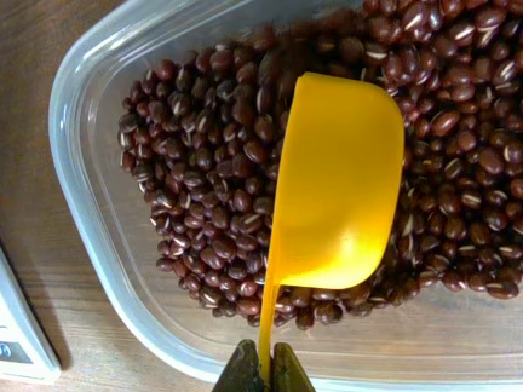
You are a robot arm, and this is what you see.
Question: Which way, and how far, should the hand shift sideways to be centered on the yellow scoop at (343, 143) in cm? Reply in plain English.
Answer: I need to move sideways to line up with the yellow scoop at (343, 143), and the move is 1.8cm right.

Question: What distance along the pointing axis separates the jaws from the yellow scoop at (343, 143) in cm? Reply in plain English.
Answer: Projected onto the approach axis, the distance from the fingertips to the yellow scoop at (343, 143) comes to 2.2cm.

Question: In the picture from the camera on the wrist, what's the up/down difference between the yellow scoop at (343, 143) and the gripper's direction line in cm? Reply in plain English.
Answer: To line the gripper up with the yellow scoop at (343, 143) in its own frame, it must move 4.8cm up.

